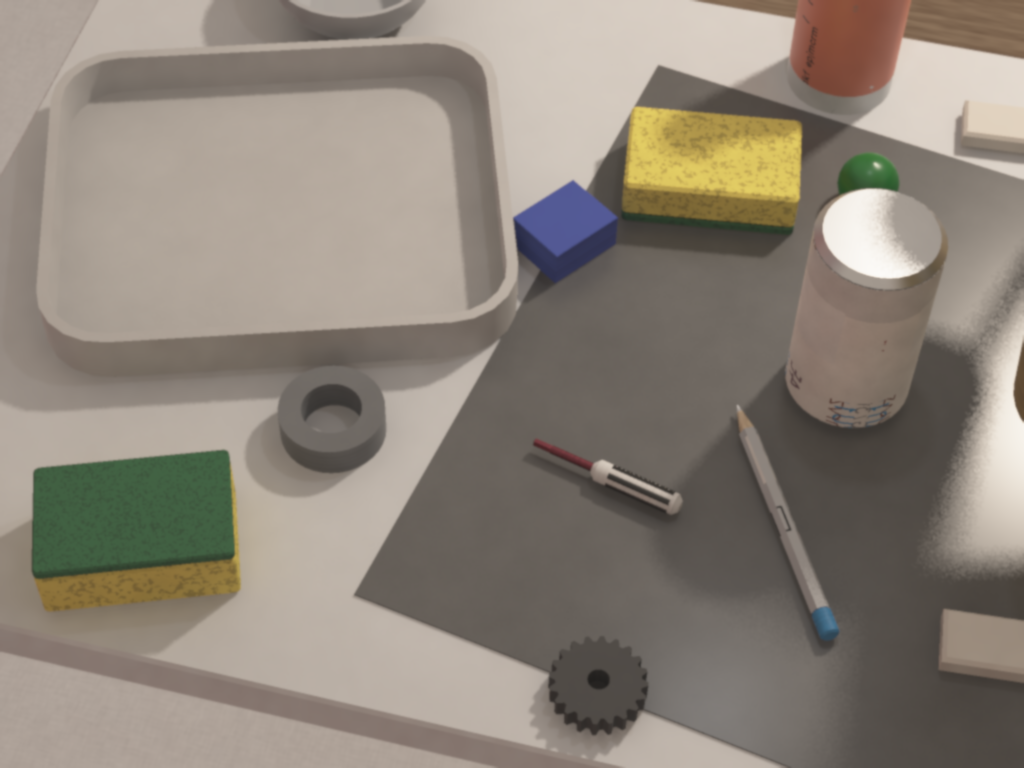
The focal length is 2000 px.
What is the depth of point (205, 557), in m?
0.964
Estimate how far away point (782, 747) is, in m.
0.946
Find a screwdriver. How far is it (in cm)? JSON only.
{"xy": [621, 480], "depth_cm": 102.3}
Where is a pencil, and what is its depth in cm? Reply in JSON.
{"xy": [787, 530], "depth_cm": 100.9}
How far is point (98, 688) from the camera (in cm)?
186.0
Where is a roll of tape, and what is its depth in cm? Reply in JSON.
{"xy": [338, 444], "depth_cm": 102.7}
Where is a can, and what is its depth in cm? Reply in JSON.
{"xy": [864, 306], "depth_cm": 97.6}
